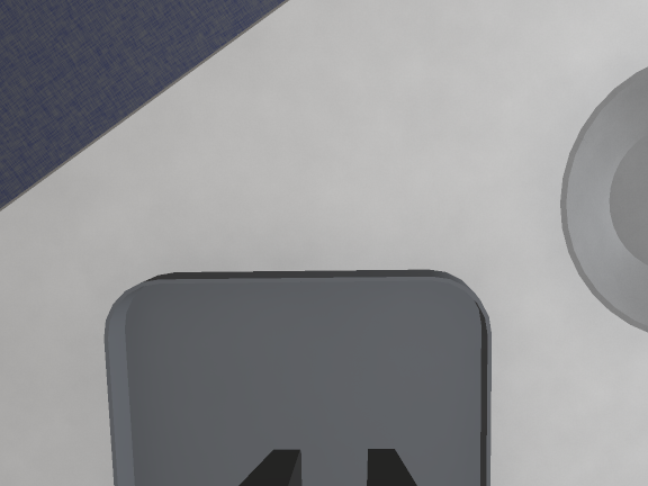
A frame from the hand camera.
Operator: please estimate depth for the surface at column 282, row 434
Report lengths in millimetres. Roughly is fine.
Robot: 313 millimetres.
Operator: Estimate depth: the surface at column 539, row 380. Report lengths in millimetres. Roughly is fine.
Robot: 297 millimetres.
Operator: Is the tray at pixel column 298, row 384 less than 200 millimetres away from where the picture was taken? Write 1 for yes and 0 for no.
Robot: 0
Operator: In this picture, how far from the camera is the surface at column 185, row 288? Report lengths in millimetres. Roughly is fine.
Robot: 309 millimetres.
Operator: How far from the camera would you say the surface at column 236, row 140 is? Report lengths in millimetres. Roughly is fine.
Robot: 300 millimetres.
Operator: how far apart the tray at pixel column 298, row 384 and the surface at column 539, row 380
Report lengths in millimetres. Roughly is fine.
Robot: 133 millimetres.
Operator: What's the depth of the surface at column 183, row 115 in this frame? Report lengths in millimetres. Roughly is fine.
Robot: 301 millimetres.
